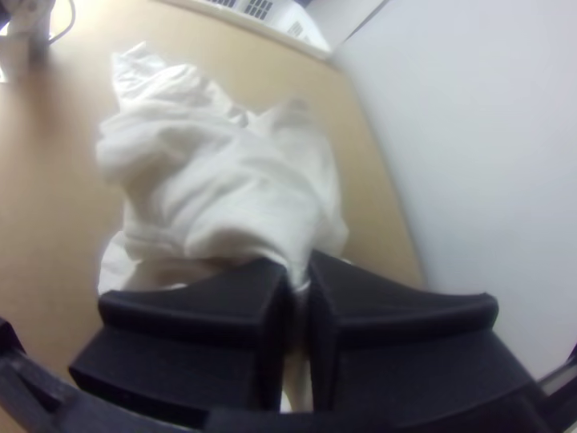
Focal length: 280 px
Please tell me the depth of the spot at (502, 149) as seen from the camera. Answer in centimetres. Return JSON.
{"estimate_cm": 46.2}
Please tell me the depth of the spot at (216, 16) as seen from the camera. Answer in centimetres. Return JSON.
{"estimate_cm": 44.9}
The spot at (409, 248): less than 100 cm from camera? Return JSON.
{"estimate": true}
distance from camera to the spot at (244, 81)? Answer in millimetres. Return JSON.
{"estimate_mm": 415}
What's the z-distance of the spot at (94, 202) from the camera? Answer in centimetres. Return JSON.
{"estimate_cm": 21.8}
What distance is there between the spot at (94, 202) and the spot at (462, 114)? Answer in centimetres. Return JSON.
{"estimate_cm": 74.2}
